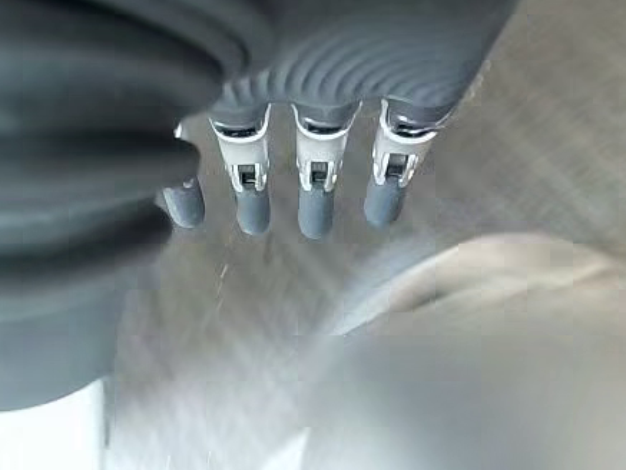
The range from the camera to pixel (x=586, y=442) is 15 centimeters.
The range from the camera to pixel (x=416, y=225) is 60 centimeters.
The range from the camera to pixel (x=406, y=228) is 61 centimeters.
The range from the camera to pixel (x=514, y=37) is 59 centimeters.
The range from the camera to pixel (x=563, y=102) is 57 centimeters.
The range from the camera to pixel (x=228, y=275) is 68 centimeters.
